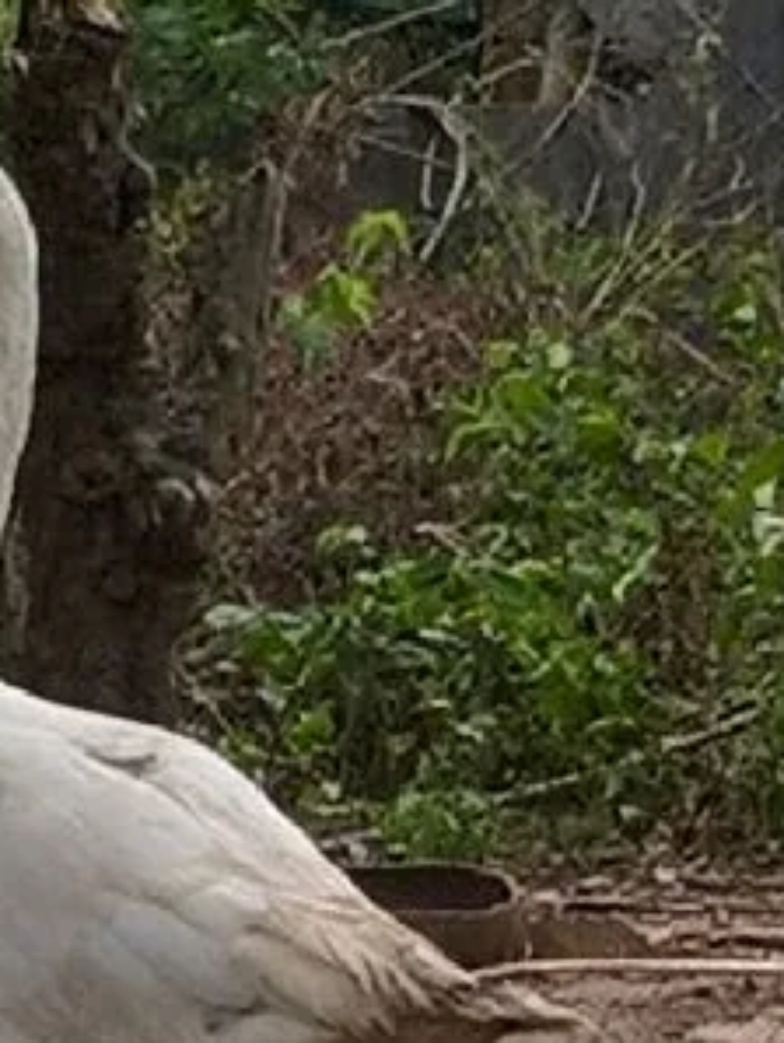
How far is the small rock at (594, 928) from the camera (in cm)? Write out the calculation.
Endpoints: (526, 929), (645, 929)
Real span ≈ 21.0 cm
Span in the image = 645 − 526 = 119 px
Focal length ≈ 4540 px
Distance = focal length × real span / span in the image = 4540 × 21.0 / 119 = 801.2 cm
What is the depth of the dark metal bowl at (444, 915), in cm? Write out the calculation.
Endpoints: (361, 891), (520, 891)
Real span ≈ 26.6 cm
Span in the image = 520 − 361 = 159 px
Distance = focal length × real span / span in the image = 4540 × 26.6 / 159 = 759.5 cm
